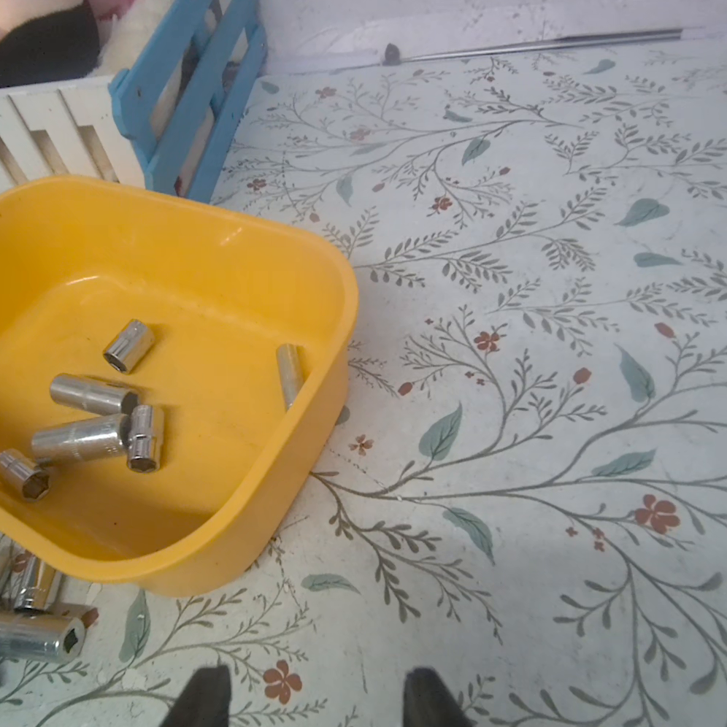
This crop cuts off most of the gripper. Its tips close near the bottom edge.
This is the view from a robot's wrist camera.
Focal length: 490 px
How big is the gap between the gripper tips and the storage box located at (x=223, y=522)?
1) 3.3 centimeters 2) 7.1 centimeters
2)
